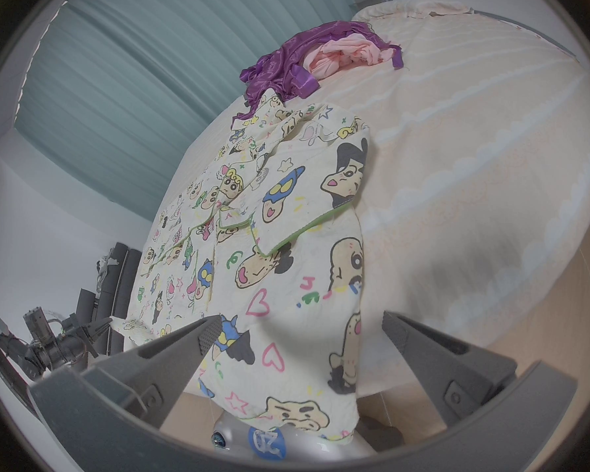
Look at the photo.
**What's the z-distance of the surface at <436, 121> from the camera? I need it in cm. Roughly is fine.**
11 cm

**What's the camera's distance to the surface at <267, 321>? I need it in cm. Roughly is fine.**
11 cm

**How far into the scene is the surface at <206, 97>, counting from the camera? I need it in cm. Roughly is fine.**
107 cm

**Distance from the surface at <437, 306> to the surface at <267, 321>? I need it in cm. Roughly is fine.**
11 cm

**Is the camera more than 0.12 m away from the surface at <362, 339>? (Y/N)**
N

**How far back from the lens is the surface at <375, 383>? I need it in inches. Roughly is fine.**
3 in

